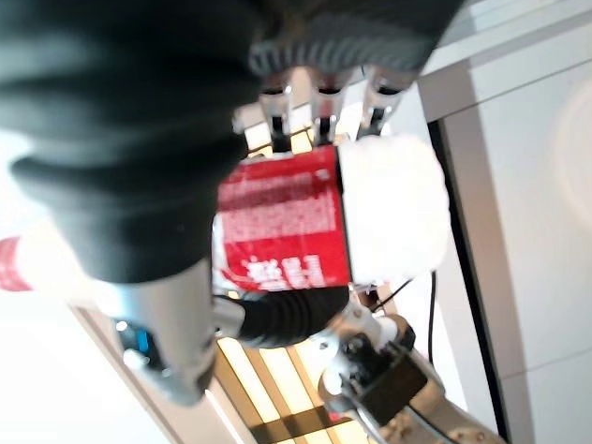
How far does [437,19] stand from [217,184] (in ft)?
0.203

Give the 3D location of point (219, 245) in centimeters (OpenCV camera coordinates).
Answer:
(-2.8, 0.9, 10.6)

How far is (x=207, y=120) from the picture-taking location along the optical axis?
0.056 m

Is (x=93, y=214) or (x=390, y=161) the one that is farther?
(x=390, y=161)

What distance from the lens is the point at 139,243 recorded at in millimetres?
62

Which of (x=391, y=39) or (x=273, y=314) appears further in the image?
(x=273, y=314)

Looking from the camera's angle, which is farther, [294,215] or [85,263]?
[294,215]

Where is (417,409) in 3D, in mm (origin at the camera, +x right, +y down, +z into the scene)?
(73, 114, 178)

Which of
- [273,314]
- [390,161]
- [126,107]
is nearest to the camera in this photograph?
[126,107]

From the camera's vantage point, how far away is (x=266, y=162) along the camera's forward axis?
109 mm

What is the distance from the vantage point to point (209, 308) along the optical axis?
0.280 feet

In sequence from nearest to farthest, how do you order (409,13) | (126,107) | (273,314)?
(126,107) < (409,13) < (273,314)

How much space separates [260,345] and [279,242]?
0.084m

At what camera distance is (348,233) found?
0.330 feet

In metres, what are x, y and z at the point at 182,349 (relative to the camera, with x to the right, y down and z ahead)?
(-0.033, 0.037, 0.083)

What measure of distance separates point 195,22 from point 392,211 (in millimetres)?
77

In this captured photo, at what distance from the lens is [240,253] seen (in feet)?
0.345

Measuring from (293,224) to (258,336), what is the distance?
3.27 inches

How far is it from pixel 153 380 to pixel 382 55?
0.380 feet

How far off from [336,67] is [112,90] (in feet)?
0.178

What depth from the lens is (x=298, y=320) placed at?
16.8cm

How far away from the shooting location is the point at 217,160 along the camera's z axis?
2.47 inches

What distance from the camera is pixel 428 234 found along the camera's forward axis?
103 millimetres
